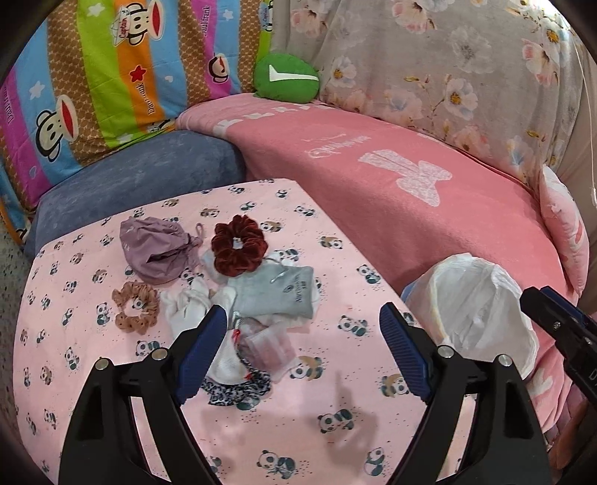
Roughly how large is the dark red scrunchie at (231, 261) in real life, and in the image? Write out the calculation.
Physical size ≈ 6.2 cm
Edge pixels: (213, 252), (264, 237)
Size in pixels = √((264 − 213)² + (252 − 237)²) = 53 px
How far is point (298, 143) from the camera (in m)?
0.542
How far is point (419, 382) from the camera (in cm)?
6.5
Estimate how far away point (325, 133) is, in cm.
62.3
